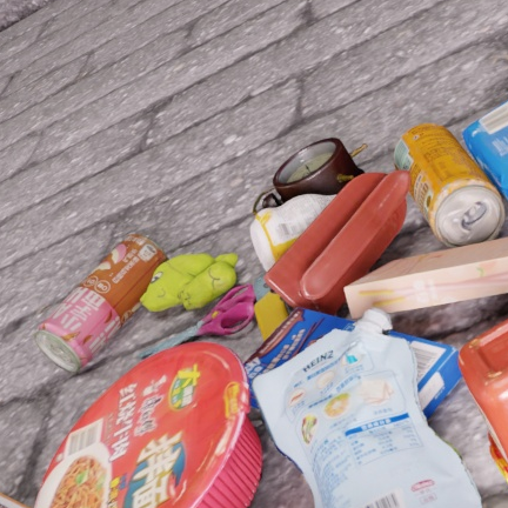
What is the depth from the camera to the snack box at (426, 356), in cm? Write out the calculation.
Edge pixels: (262, 344), (460, 378)
Physical size across the line of sight ≈ 14.2 cm
Size in pixels = √((460 − 262)² + (378 − 344)²) = 201 px
Focal length ≈ 1080 px
Depth = focal length × physical size ÷ size in pixels = 1080 × 14.2 ÷ 201 = 76.3 cm
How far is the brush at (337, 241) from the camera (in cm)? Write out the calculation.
Edge pixels: (407, 172), (288, 305)
Physical size across the line of sight ≈ 14.4 cm
Size in pixels = √((407 − 288)² + (305 − 172)²) = 178 px
Depth = focal length × physical size ÷ size in pixels = 1080 × 14.4 ÷ 178 = 87.4 cm
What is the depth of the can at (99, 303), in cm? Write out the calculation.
Edge pixels: (157, 245), (48, 358)
Physical size across the line of sight ≈ 15.2 cm
Size in pixels = √((157 − 48)² + (358 − 245)²) = 157 px
Depth = focal length × physical size ÷ size in pixels = 1080 × 15.2 ÷ 157 = 104.6 cm
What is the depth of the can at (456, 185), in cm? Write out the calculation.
Edge pixels: (413, 126), (485, 240)
Physical size across the line of sight ≈ 11.0 cm
Size in pixels = √((485 − 413)² + (240 − 126)²) = 135 px
Depth = focal length × physical size ÷ size in pixels = 1080 × 11.0 ÷ 135 = 88.0 cm
